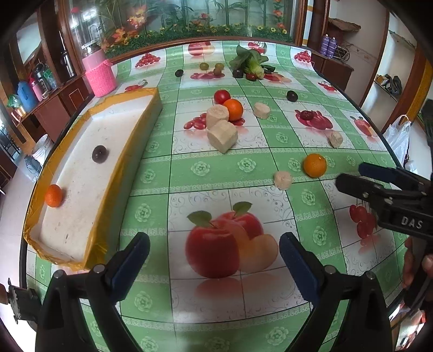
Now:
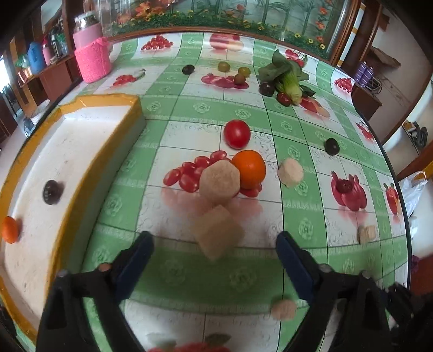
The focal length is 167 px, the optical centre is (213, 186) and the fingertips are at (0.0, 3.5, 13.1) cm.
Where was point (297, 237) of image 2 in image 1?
[276, 142]
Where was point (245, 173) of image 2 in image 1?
[231, 112]
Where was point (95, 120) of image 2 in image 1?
[122, 112]
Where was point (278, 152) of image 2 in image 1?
[252, 104]
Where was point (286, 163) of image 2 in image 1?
[256, 105]
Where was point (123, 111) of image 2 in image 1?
[148, 99]
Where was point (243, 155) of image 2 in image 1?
[228, 102]
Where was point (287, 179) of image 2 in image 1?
[259, 113]
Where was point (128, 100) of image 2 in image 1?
[150, 91]
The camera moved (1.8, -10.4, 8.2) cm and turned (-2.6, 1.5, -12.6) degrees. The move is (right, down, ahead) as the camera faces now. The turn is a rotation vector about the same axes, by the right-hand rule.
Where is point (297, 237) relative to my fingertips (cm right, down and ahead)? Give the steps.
Same point in image 1: (276, 142)
Lens distortion: too large to triangulate
Depth by eye ~ 14.2 cm
Right of the camera ~ 8.1 cm
Down from the camera ~ 5.0 cm
Offset = (right, down, depth) - fingertips = (8.1, 5.0, 14.2) - (0.0, 3.5, 13.1) = (8.1, 1.5, 1.1) cm
Between the fingers? no
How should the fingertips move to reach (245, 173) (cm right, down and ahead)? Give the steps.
Same point in image 1: (231, 112)
Lens distortion: too large to triangulate
Depth by eye ~ 13.7 cm
Right of the camera = (x - centre x) * depth / focal length = (245 - 213) * 13.7 / 167 = 2.6 cm
Down from the camera = (y - centre y) * depth / focal length = (173 - 186) * 13.7 / 167 = -1.1 cm
Offset = (right, down, depth) - fingertips = (2.6, -1.1, 13.7) - (0.0, 3.5, 13.1) = (2.6, -4.6, 0.6) cm
Between the fingers? no
